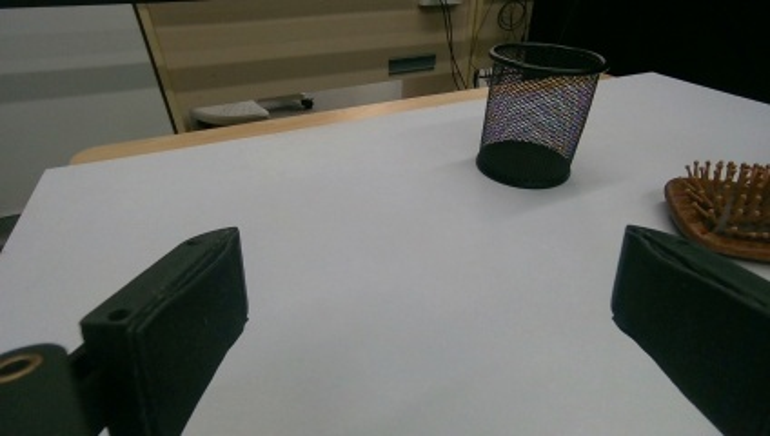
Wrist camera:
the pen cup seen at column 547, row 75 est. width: 8 cm.
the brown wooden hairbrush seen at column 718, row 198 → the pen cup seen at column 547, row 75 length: 15 cm.
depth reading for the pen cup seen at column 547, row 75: 28 cm.
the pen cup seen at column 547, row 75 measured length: 13 cm.
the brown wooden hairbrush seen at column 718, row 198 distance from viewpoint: 27 cm.
